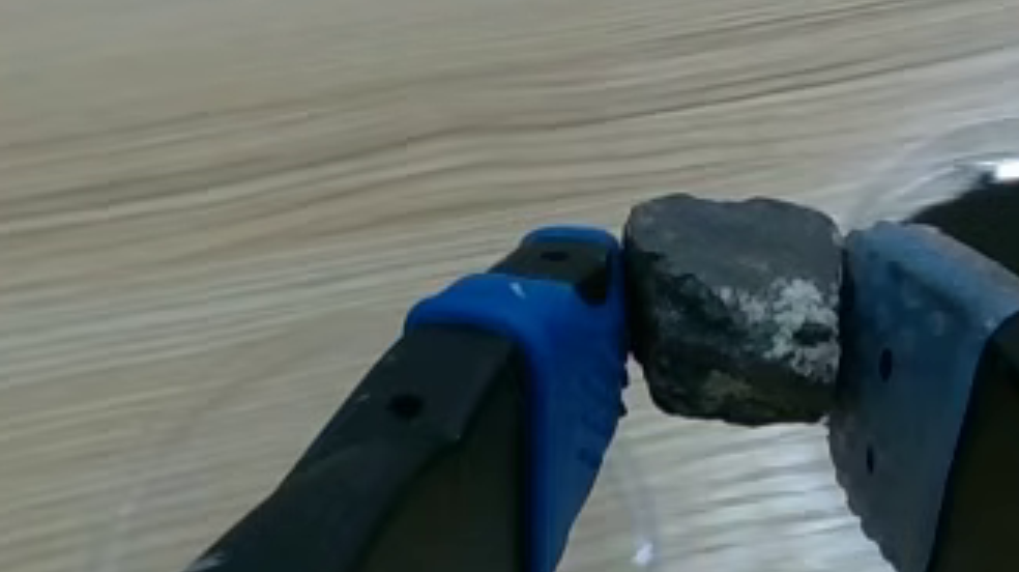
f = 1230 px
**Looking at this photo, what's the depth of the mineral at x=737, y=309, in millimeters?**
Depth: 128 mm.

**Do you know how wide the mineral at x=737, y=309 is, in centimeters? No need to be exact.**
Looks like 2 cm.

